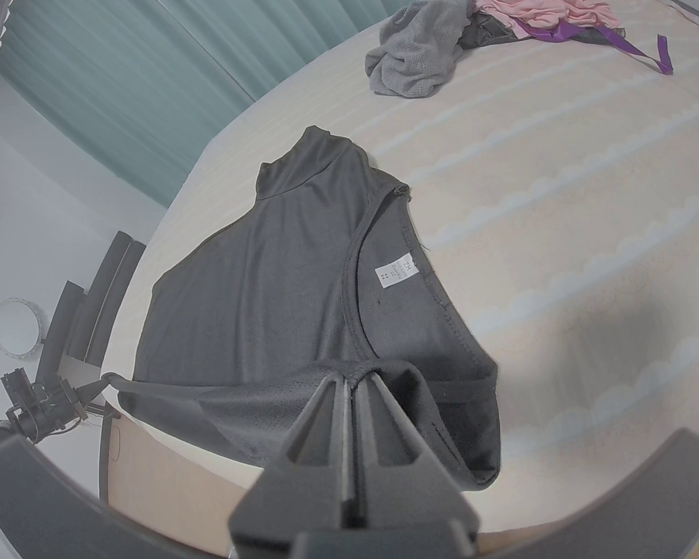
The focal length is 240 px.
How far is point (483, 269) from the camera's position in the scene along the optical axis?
0.514 feet

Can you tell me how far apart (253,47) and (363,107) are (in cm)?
138.2

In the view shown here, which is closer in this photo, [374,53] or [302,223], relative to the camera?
[302,223]

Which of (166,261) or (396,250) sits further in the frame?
(166,261)

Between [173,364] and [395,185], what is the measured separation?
380 mm

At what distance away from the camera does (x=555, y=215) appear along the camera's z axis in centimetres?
13.8

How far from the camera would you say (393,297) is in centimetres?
18.2

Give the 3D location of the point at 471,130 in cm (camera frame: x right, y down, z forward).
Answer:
(13.1, -15.3, 20.6)

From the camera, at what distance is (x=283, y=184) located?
0.334 m

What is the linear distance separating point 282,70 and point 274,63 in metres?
0.069

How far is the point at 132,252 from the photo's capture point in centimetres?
168.2

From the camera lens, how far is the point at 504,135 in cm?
18.3

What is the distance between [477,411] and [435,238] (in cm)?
12.7

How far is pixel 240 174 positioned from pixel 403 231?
0.482m

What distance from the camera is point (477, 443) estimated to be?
0.362 feet

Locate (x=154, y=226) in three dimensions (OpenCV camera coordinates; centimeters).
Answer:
(-196.6, -48.2, 194.6)

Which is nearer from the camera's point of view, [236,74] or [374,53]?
[374,53]

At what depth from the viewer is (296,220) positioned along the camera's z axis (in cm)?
28.3

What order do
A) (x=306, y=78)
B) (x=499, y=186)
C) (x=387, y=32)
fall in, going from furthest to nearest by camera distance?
(x=306, y=78) → (x=387, y=32) → (x=499, y=186)

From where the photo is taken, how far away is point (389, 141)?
0.264m

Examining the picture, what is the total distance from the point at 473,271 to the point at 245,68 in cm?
175.3

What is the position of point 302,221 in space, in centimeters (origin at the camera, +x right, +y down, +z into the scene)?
(-5.6, -6.9, 27.6)

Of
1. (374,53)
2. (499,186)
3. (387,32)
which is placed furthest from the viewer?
(374,53)
